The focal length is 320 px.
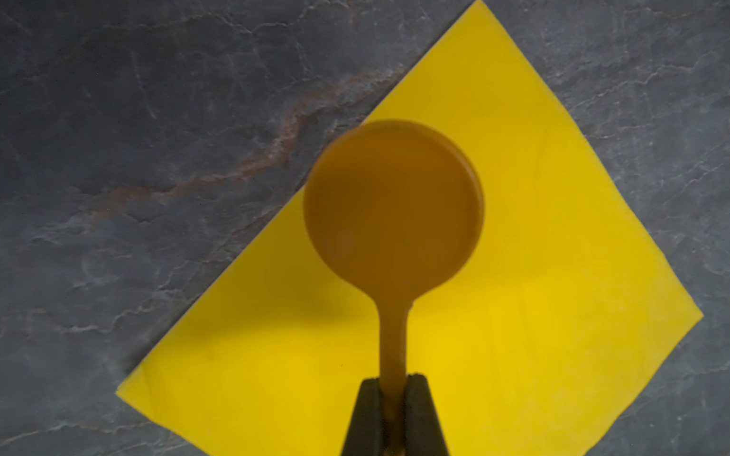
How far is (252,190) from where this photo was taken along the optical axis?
0.420 feet

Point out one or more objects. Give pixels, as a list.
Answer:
- orange spoon [393,211]

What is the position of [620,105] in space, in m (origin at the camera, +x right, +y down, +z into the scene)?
(0.121, -0.054, 0.141)

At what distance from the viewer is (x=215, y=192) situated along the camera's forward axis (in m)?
0.13

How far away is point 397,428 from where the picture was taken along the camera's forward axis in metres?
0.09

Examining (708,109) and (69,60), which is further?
(708,109)

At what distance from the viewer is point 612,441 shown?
6.83 inches

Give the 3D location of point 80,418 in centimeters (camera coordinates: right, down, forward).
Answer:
(-10.9, 6.8, 13.5)

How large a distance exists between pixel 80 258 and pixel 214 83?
77 mm

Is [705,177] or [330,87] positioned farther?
[705,177]

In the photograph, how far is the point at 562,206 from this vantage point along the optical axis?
14.4 centimetres

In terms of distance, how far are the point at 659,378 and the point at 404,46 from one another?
0.700 feet

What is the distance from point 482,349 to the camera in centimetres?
15.1

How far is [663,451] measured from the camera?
0.592 feet

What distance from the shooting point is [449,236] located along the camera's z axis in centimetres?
7.6

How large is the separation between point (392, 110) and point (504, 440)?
0.16 metres

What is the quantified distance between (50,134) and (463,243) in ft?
0.47
